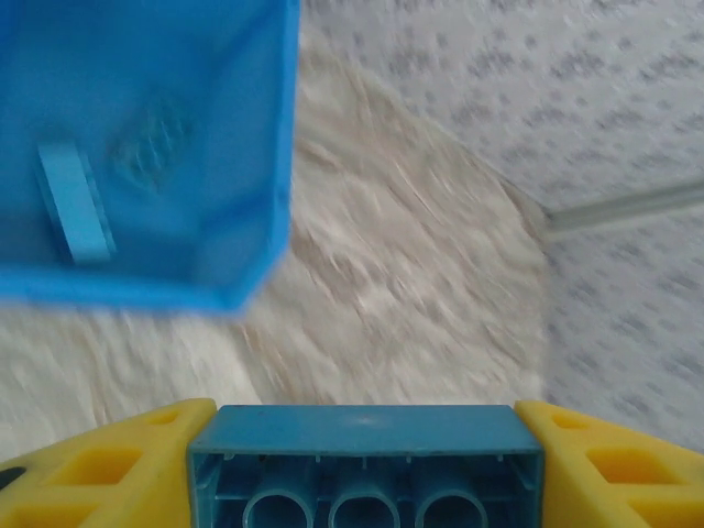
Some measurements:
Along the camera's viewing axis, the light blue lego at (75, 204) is twenty-five centimetres out.
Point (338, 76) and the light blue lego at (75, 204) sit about twenty-nine centimetres from each other.
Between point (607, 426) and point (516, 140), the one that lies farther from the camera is point (516, 140).
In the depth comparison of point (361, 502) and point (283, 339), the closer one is point (361, 502).
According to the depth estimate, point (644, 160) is fifty-eight centimetres from the camera.
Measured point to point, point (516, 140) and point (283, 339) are forty-two centimetres apart.
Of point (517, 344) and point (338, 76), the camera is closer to point (338, 76).
